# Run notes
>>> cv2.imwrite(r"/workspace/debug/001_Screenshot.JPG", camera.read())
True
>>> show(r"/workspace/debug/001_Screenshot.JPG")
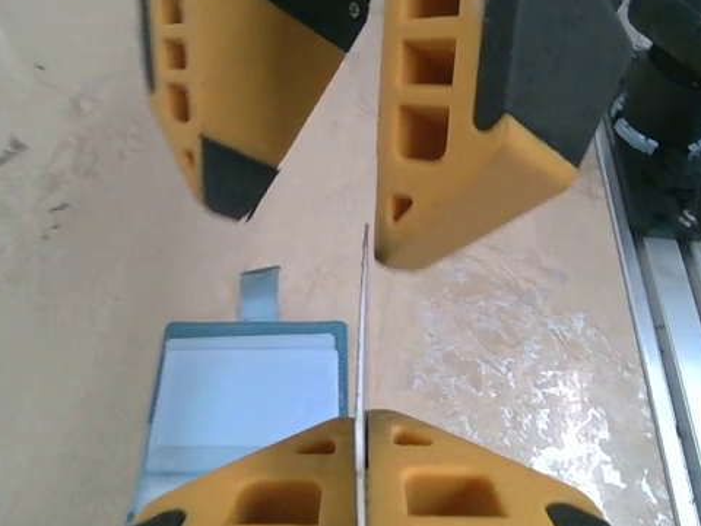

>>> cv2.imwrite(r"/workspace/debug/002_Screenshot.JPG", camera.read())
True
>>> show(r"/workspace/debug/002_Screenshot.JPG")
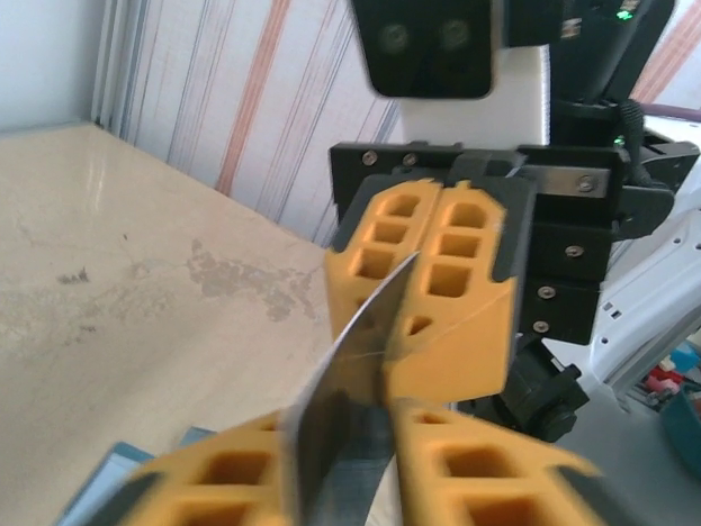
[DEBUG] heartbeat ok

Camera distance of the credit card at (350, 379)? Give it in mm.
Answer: 90
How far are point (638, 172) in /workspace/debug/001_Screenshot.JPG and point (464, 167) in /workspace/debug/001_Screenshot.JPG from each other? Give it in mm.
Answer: 356
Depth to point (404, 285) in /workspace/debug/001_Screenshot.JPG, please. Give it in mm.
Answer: 353
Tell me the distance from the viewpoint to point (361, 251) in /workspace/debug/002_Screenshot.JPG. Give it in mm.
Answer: 122
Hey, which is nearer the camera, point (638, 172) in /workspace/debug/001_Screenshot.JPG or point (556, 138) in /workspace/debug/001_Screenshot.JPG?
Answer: point (556, 138) in /workspace/debug/001_Screenshot.JPG
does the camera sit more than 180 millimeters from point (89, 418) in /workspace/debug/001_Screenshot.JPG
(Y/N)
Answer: Y
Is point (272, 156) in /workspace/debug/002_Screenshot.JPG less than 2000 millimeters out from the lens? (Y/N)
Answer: Y
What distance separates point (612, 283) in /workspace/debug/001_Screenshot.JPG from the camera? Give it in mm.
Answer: 355
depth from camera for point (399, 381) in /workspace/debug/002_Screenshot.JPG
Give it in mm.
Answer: 100
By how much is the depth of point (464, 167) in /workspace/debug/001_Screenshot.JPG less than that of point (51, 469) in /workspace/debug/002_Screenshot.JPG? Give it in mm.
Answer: 214
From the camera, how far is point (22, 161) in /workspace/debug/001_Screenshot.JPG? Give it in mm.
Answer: 408
